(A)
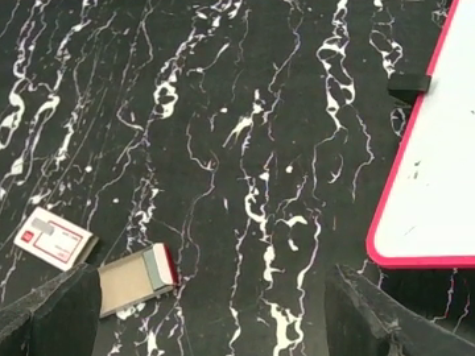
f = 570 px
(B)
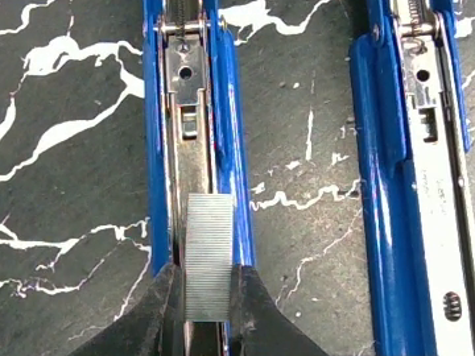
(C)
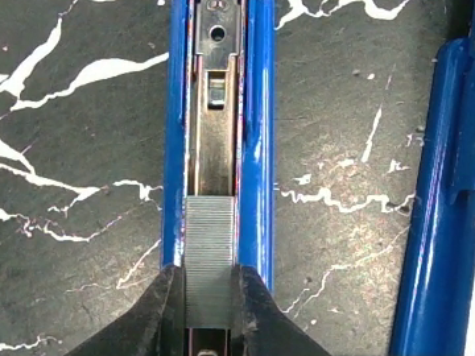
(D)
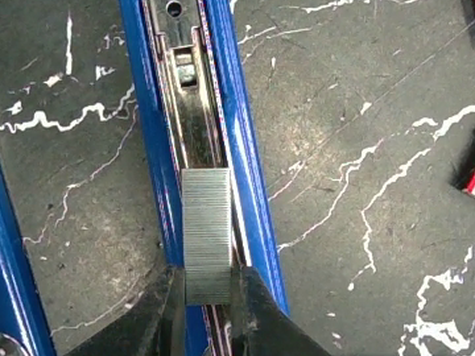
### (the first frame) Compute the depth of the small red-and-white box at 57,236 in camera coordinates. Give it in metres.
0.492 m

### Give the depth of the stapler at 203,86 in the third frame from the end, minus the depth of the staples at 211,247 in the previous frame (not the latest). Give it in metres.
0.032 m

